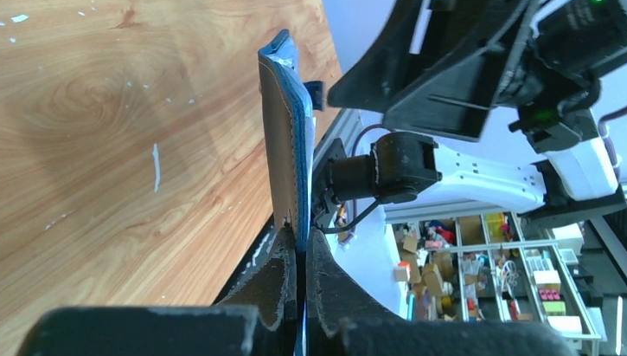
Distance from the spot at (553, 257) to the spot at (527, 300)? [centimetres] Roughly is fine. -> Roughly 68 cm
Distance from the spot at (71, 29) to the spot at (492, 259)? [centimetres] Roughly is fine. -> Roughly 527 cm
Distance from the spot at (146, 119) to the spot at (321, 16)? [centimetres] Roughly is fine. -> Roughly 50 cm
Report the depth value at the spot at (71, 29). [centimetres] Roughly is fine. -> Roughly 21 cm
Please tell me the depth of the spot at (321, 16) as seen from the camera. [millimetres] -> Roughly 670 mm
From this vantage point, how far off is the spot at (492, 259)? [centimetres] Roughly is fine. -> Roughly 476 cm
